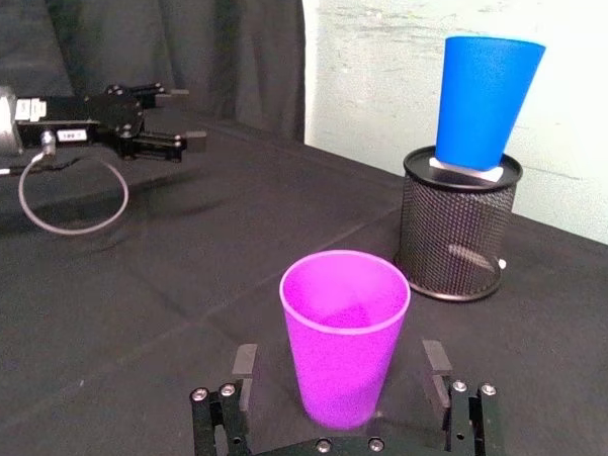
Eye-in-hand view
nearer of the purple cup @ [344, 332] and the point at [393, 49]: purple cup @ [344, 332]
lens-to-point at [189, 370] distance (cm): 25.3
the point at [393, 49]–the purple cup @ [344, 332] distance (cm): 77.1
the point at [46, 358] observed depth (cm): 26.0
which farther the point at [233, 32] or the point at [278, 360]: point at [233, 32]
